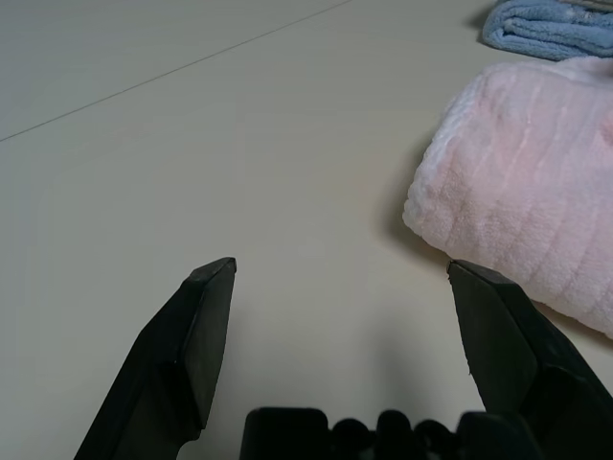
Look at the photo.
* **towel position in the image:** x=536, y=192
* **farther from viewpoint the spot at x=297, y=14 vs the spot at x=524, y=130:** the spot at x=297, y=14
